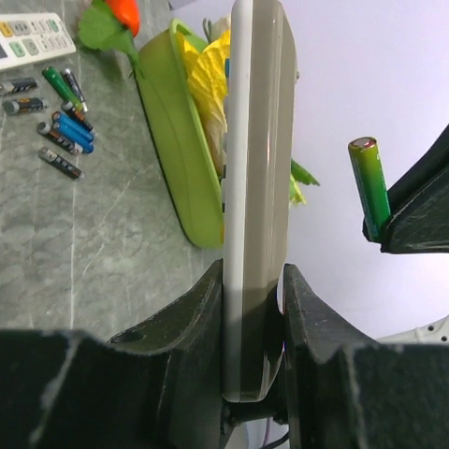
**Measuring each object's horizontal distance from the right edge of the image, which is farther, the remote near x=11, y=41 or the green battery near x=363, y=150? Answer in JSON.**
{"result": "the remote"}

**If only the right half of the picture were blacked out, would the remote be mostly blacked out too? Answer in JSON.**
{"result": "no"}

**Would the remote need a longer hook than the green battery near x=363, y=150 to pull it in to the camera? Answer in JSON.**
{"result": "yes"}

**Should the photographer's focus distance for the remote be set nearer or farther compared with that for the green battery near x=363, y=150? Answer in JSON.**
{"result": "farther"}

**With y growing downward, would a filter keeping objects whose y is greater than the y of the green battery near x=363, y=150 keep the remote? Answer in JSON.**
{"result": "no"}

